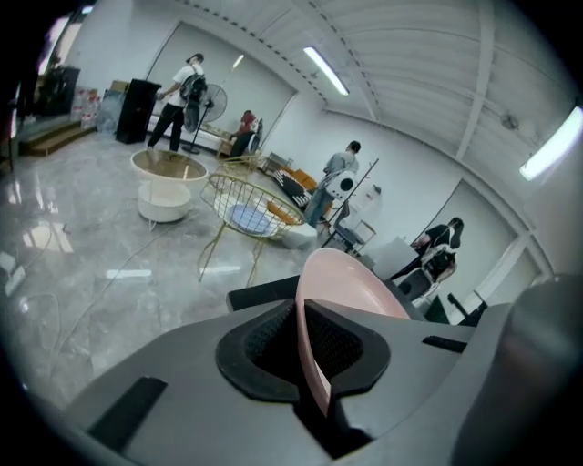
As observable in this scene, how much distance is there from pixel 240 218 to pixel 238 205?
12.7 cm

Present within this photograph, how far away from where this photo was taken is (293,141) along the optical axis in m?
3.712

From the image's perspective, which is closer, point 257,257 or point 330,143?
point 257,257

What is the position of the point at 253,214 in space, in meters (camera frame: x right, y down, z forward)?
(-0.237, -0.101, 0.759)

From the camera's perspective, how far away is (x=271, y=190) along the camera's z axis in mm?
2913

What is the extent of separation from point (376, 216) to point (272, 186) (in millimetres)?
2418

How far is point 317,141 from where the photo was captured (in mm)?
3478

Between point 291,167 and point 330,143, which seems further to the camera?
point 291,167

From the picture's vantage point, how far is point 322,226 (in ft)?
9.150

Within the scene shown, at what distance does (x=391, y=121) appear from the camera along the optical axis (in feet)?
6.911

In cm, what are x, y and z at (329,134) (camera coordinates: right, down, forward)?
(91.4, -266.8, 324.3)

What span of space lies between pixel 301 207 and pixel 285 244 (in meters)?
1.621

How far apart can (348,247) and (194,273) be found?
1.785 meters

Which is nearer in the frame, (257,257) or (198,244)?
(198,244)

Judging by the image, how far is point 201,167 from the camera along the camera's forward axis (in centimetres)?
100.2

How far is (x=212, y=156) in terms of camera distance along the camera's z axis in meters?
2.636

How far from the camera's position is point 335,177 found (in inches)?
67.31

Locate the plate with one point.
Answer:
[351, 283]
